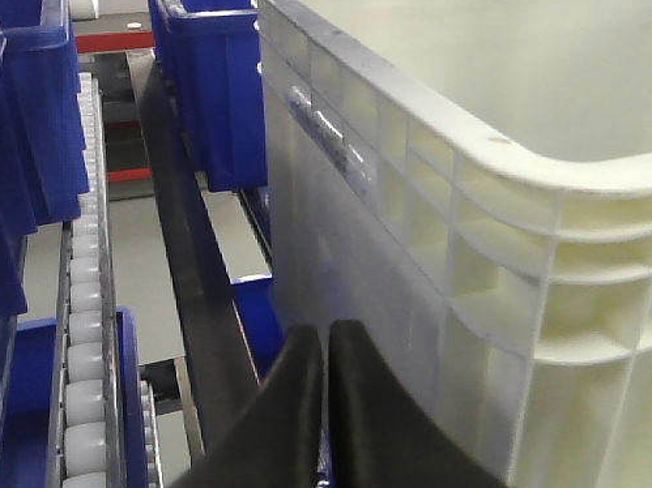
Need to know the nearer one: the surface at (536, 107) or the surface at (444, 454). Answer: The surface at (444, 454)
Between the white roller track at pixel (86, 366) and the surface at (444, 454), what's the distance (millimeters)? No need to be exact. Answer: 384 mm
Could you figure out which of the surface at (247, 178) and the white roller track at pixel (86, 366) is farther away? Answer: The surface at (247, 178)
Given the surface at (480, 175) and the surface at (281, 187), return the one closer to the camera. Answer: The surface at (480, 175)
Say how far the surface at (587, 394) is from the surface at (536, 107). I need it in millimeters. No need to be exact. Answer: 318 mm
